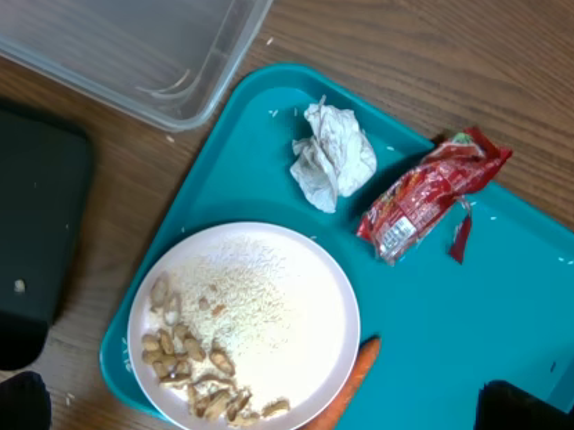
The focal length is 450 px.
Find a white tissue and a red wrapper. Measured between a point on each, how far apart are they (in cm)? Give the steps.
White tissue: pixel (335, 166), depth ≈ 32.6 cm
Red wrapper: pixel (454, 170), depth ≈ 34.8 cm
Offset in the image plane ≈ 9.6 cm
Depth offset = 34.8 − 32.6 = 2.2 cm
Straight-line distance = √(offset in the image plane² + depth offset²) = √(9.6² + 2.2²) = 9.8 cm
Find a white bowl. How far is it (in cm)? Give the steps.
Pixel: (322, 286)
Edges: (127, 332), (358, 332)
Size in the image = 358 − 127 = 231 px
Actual size ≈ 18.6 cm
Distance = focal length × actual size / size in the image = 450 × 18.6 / 231 = 36.2 cm
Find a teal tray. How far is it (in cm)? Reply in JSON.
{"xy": [513, 315], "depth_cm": 40.9}
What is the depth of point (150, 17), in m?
0.328
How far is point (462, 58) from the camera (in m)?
0.367
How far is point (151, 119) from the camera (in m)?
0.341
